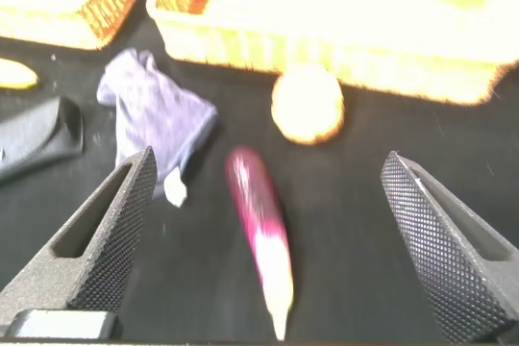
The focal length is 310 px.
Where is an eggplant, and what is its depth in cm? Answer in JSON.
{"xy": [258, 231], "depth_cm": 27.9}
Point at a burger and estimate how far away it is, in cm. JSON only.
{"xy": [307, 101], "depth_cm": 31.5}
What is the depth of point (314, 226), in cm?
30.5
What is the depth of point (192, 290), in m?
0.295
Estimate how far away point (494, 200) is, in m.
0.293
